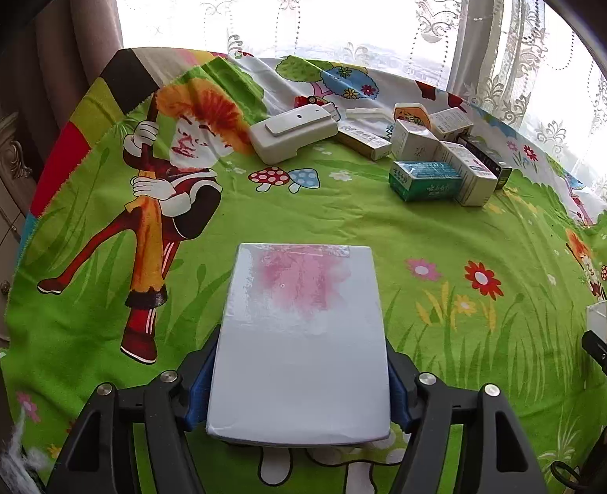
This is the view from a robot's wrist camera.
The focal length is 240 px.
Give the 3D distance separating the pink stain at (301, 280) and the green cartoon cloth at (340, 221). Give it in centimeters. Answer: A string stretched from the pink stain at (301, 280) to the green cartoon cloth at (340, 221) would measure 8.7 centimeters.
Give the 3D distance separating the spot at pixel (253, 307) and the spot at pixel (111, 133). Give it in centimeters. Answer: A string stretched from the spot at pixel (253, 307) to the spot at pixel (111, 133) would measure 18.2 centimeters.
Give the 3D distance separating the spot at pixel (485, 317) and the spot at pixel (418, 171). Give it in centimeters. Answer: A string stretched from the spot at pixel (485, 317) to the spot at pixel (418, 171) would measure 12.9 centimeters.
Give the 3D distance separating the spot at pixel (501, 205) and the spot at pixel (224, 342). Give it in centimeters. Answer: A string stretched from the spot at pixel (501, 205) to the spot at pixel (224, 342) would measure 31.7 centimeters.
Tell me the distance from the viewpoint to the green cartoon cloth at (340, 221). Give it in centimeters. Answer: The range from the camera to the green cartoon cloth at (340, 221) is 17.6 centimeters.
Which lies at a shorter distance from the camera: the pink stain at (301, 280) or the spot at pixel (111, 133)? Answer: Weighing the pink stain at (301, 280) against the spot at pixel (111, 133) for camera distance, the nearer is the pink stain at (301, 280).
